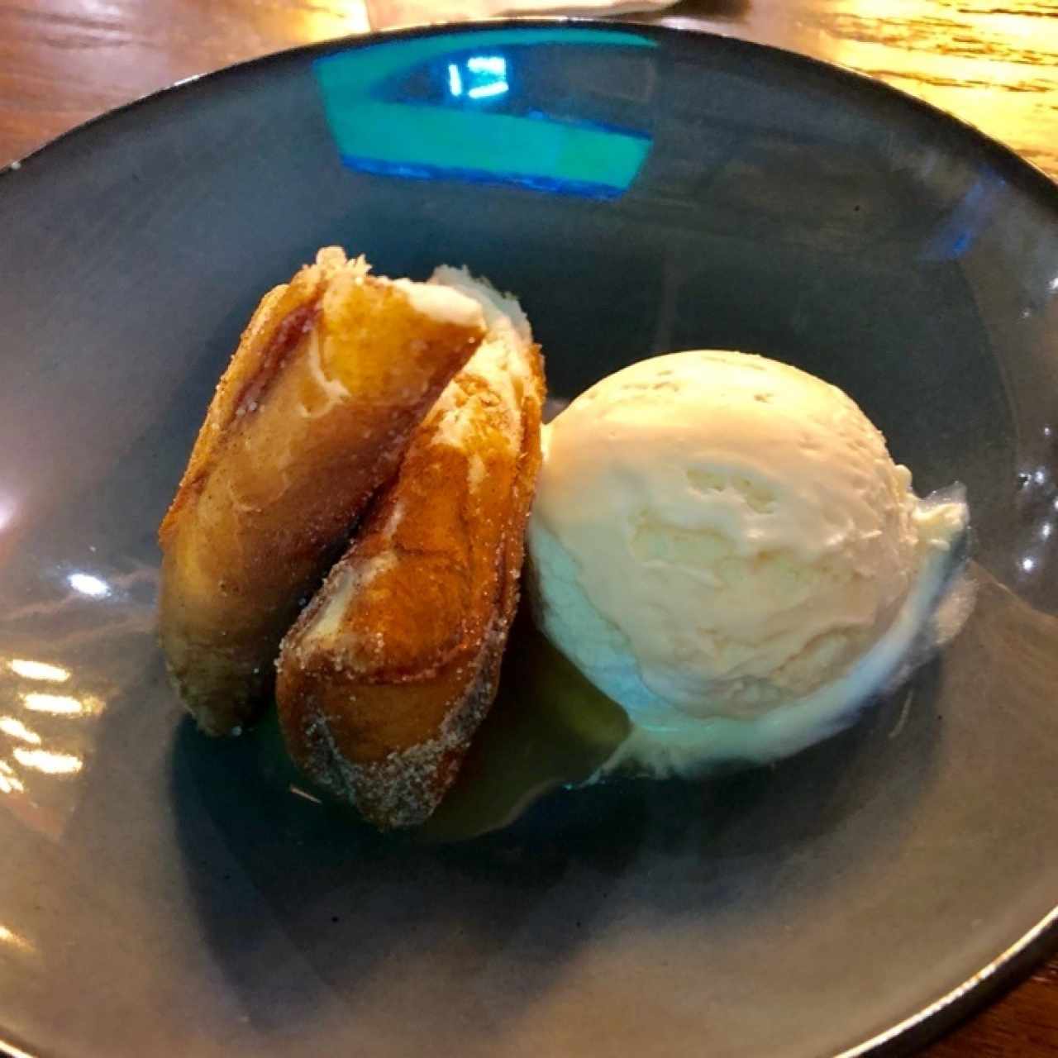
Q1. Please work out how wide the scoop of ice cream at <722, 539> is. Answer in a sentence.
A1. The breadth of the scoop of ice cream at <722, 539> is about 6.3 centimetres.

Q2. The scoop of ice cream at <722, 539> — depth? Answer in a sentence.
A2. Relative to the camera, the scoop of ice cream at <722, 539> sits at a depth of 23.1 centimetres.

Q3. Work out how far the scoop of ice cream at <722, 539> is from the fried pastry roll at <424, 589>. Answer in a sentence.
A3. The scoop of ice cream at <722, 539> and the fried pastry roll at <424, 589> are 4.5 centimetres apart.

